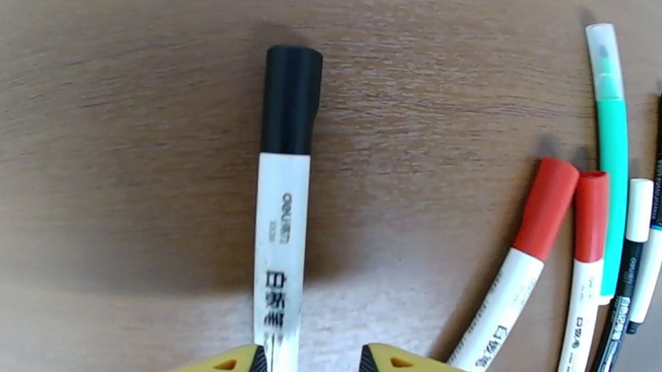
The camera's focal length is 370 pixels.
Q: In the wrist camera's image, what's the vertical gap between the black pen cap seen at (294, 67) and the gripper's pointing direction in millimetres?
A: up: 64
Q: Which way is the black pen cap seen at (294, 67) from the fingertips, left or right, and how far in millimetres?
A: left: 8
Q: How far away does the black pen cap seen at (294, 67) sit from the point where this was shot in millimetres? Number only.
A: 101
